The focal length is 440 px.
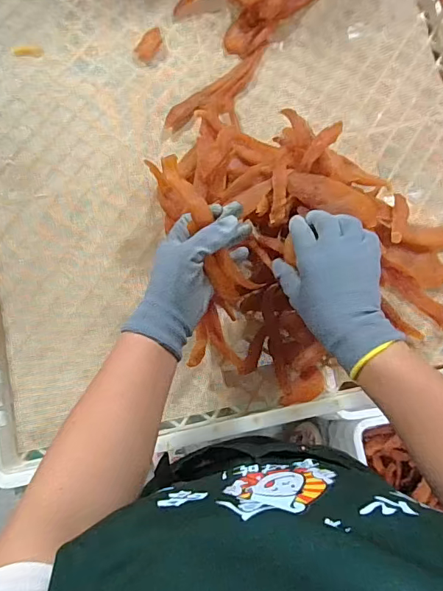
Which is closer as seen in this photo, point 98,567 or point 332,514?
point 98,567

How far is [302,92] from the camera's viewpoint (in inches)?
24.39

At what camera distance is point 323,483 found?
0.317 meters

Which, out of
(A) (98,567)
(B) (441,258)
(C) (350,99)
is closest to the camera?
(A) (98,567)

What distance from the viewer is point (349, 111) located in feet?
1.992

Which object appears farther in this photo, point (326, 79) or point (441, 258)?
point (326, 79)

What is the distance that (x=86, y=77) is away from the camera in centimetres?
61.6

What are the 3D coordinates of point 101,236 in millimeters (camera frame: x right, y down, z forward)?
(-152, -72, 560)

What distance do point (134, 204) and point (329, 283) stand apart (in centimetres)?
28.5

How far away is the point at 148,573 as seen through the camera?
8.06 inches

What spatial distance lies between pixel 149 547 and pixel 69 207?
0.445 metres

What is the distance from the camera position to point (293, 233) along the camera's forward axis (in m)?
0.458

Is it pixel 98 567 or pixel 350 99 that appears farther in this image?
pixel 350 99

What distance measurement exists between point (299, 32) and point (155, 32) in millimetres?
204

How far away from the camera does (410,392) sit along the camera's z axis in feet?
1.224

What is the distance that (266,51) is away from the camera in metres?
0.640

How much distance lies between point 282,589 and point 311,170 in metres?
0.414

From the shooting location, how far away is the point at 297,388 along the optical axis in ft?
1.720

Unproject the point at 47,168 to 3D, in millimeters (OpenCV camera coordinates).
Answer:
(-225, -162, 572)

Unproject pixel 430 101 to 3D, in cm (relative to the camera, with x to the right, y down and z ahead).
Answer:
(28.0, -25.6, 60.9)

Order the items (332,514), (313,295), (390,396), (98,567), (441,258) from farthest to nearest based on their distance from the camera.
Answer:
(441,258) → (313,295) → (390,396) → (332,514) → (98,567)

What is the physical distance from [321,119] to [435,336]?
0.318m

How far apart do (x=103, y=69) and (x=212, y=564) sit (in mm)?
628
